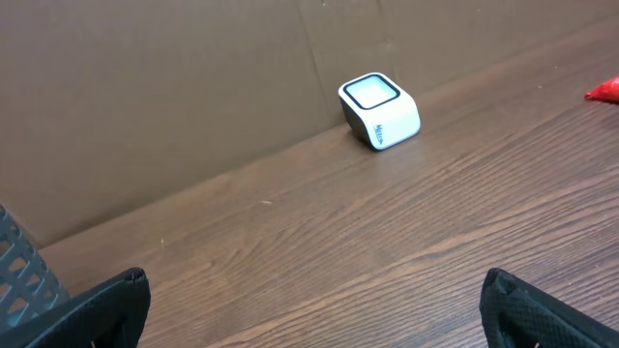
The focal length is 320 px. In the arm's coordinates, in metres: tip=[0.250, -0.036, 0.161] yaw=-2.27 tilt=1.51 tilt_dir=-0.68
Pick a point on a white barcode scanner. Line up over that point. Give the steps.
White barcode scanner: pixel (381, 112)
Going straight down, the gripper lands: below the picture
Offset right in the picture ≈ 0.078 m
Offset up in the picture ≈ 0.399 m
Picture right, in the arm's axes = (cos(yaw), sin(yaw)) = (cos(-2.27), sin(-2.27)) = (-0.644, -0.765)
Picture up, in the arm's axes = (-sin(yaw), cos(yaw)) = (0.765, -0.644)
Move = offset right * picture right + offset up * picture up = 0.078 * (-0.644, -0.765) + 0.399 * (0.765, -0.644) = (0.255, -0.317) m
Goal = tip + move = (0.250, -0.036) + (0.255, -0.317) = (0.505, -0.353) m
Distance to move = sqrt(0.255^2 + (-0.317)^2) = 0.407 m
Lined up before the move (within 0.02 m)? 0.407 >= 0.02, so no
